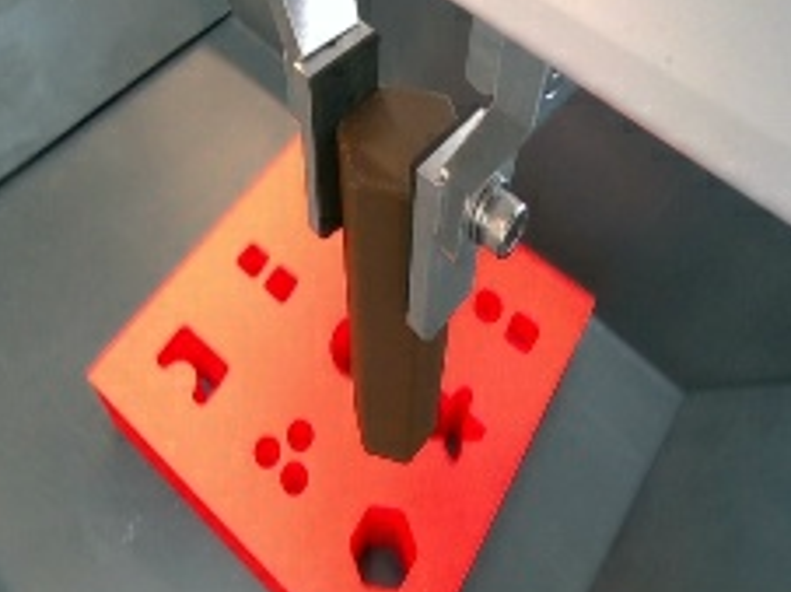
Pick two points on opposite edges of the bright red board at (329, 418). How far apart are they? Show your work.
True size ≈ 23.4 cm
Opposite edges: (136, 322), (499, 503)
Size in pixels = √((499 − 136)² + (503 − 322)²) = 406 px
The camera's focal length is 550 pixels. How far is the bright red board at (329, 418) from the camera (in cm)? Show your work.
Distance = focal length × true size / size in pixels = 550 × 23.4 / 406 = 31.7 cm
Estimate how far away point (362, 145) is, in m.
0.13
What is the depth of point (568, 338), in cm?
34.7
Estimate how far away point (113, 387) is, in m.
0.32
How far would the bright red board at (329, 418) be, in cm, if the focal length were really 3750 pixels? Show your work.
Distance = focal length × true size / size in pixels = 3750 × 23.4 / 406 = 216.1 cm
